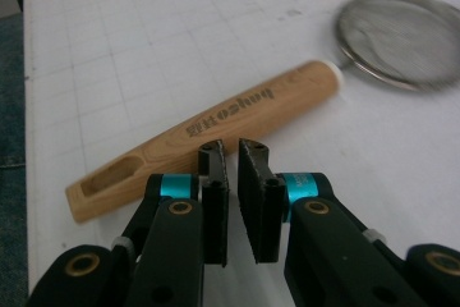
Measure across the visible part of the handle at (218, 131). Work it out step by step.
Actual size ≈ 12.4 cm
Opposite edges: (70, 208), (338, 69)
Apparent size = √((338 - 70)² + (208 - 69)²) = 302 px
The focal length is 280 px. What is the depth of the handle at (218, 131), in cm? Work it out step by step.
Distance from the camera = focal length × actual size / apparent size = 280 × 12.4 / 302 = 11.5 cm
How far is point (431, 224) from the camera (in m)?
0.10
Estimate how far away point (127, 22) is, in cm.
17.7
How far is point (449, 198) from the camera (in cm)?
10.4
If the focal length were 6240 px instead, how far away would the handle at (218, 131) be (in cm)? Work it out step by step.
Distance from the camera = focal length × actual size / apparent size = 6240 × 12.4 / 302 = 256.2 cm
